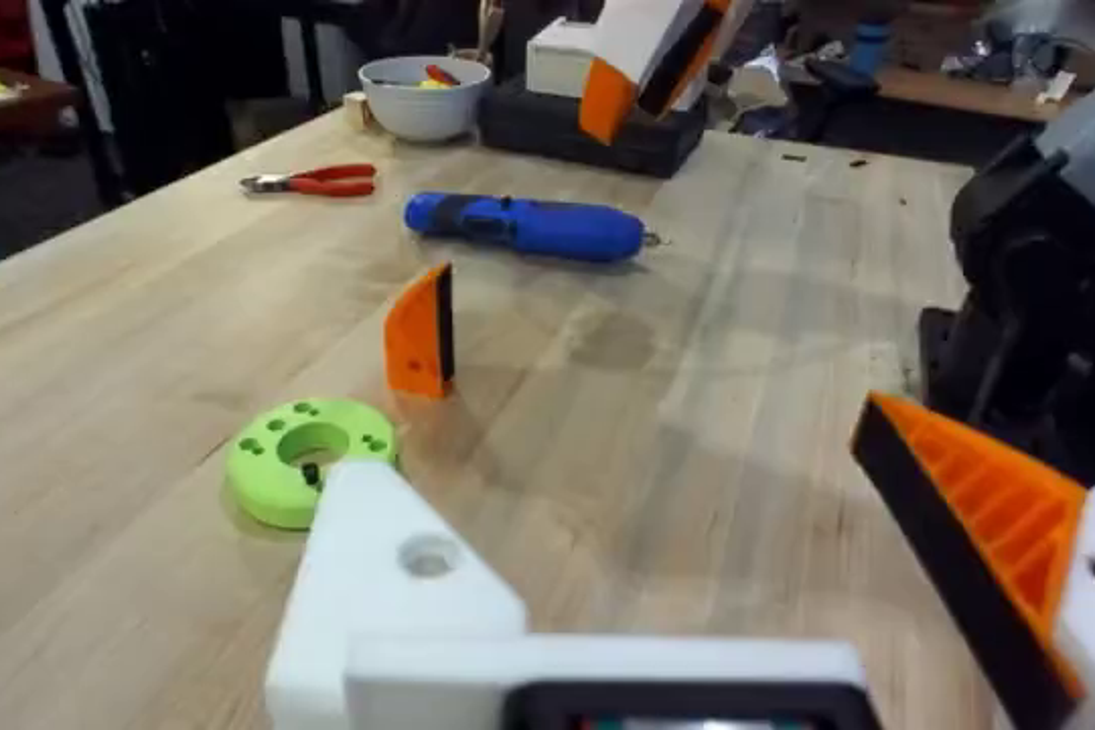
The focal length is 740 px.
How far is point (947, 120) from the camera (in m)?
1.71
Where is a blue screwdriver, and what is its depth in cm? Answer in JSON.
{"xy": [580, 232], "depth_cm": 59.8}
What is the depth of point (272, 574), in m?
0.35
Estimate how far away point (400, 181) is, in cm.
76.6
